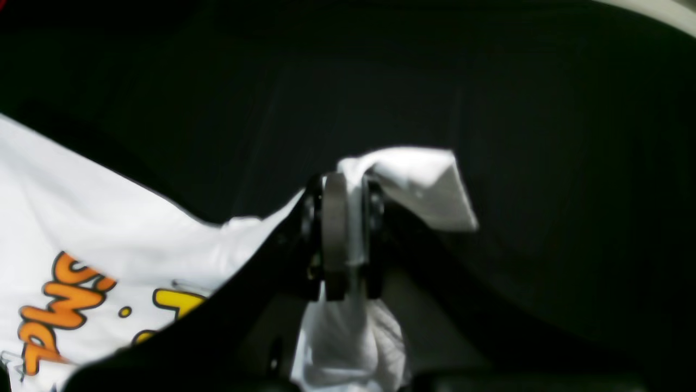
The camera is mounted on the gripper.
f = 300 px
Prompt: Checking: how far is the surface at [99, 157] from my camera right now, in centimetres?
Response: 32.8 cm

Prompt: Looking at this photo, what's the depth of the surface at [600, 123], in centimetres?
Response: 30.4 cm

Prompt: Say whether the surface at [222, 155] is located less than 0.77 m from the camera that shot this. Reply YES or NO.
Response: YES

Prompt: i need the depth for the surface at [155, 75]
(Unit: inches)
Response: 14.2 in

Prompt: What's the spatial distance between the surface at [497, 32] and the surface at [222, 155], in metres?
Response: 0.345 m

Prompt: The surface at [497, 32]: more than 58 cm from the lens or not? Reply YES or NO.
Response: NO

